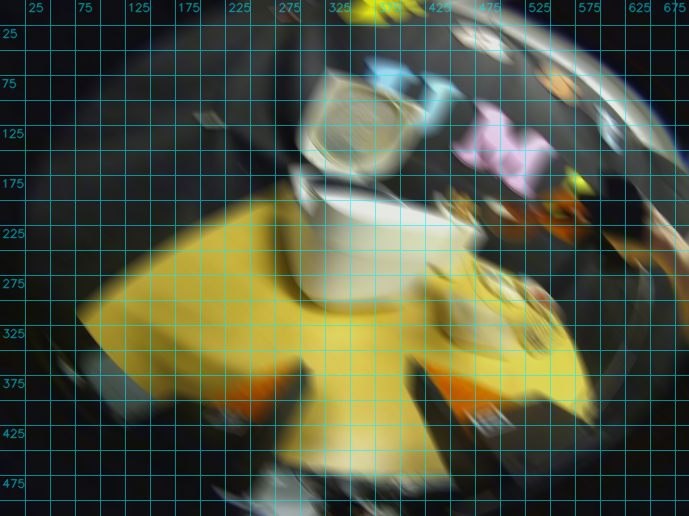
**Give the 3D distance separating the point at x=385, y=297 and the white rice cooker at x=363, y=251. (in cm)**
12.0

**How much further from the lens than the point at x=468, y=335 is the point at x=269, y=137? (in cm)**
34.2

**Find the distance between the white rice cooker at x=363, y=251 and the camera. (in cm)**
25.7

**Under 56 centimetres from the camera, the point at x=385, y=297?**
yes

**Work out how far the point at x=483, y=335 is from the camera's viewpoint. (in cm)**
33.0

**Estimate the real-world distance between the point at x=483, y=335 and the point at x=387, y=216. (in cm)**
29.9

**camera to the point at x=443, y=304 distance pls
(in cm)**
41.5

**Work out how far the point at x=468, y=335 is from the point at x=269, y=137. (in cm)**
86.9

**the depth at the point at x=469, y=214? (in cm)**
47.9

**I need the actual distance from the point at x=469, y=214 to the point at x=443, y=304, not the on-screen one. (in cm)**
25.5

